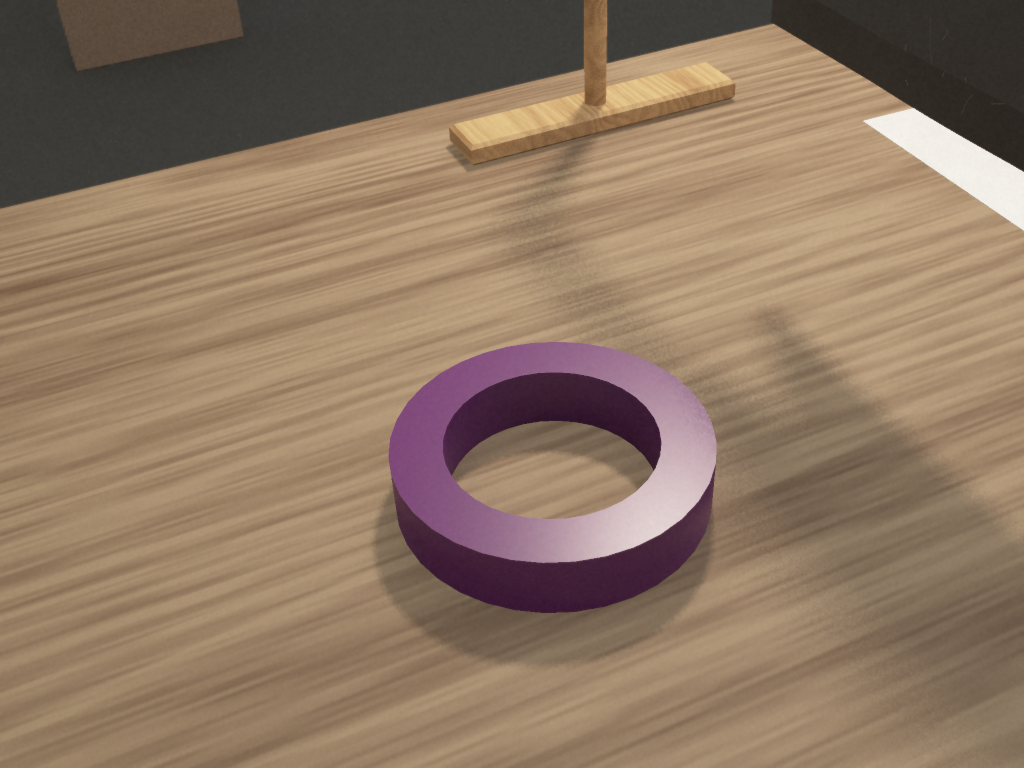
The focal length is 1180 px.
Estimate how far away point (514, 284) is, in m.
0.528
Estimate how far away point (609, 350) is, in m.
0.448
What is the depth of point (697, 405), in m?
0.421
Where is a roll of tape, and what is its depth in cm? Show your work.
Position in the image: (564, 548)
Opposite edges: (391, 477), (714, 477)
Size in the image = 714 − 391 = 323 px
Real size ≈ 10.8 cm
Distance = focal length × real size / size in the image = 1180 × 10.8 / 323 = 39.5 cm
